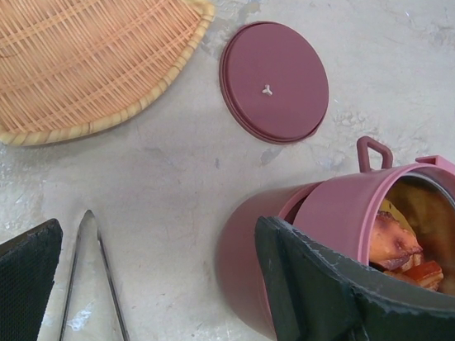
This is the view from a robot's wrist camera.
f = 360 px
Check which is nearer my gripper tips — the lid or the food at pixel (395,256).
food
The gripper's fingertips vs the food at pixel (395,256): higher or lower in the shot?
higher
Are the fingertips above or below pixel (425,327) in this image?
above
